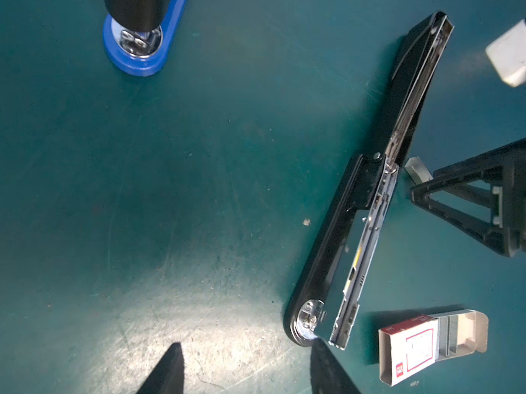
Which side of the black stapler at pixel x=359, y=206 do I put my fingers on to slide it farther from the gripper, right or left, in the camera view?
left

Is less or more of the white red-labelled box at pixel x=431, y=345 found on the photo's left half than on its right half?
less

